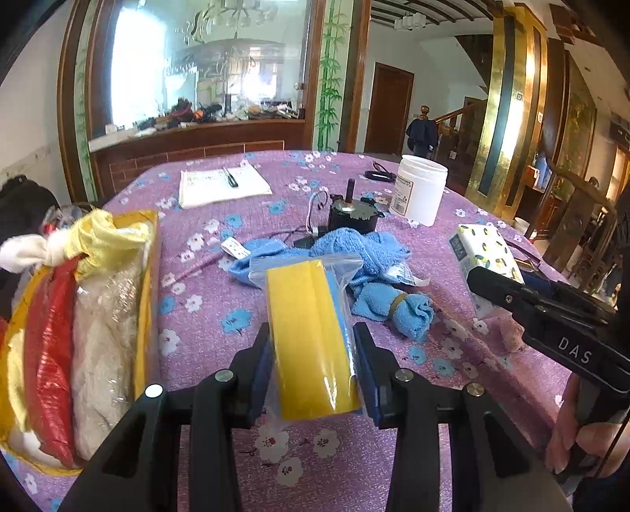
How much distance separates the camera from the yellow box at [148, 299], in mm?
~145 mm

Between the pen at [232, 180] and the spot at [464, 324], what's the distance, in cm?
~46.6 cm

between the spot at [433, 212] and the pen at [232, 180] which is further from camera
the pen at [232, 180]

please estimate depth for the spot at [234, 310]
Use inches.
~8.2 in

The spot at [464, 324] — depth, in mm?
~210 mm

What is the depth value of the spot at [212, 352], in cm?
~17.0 cm

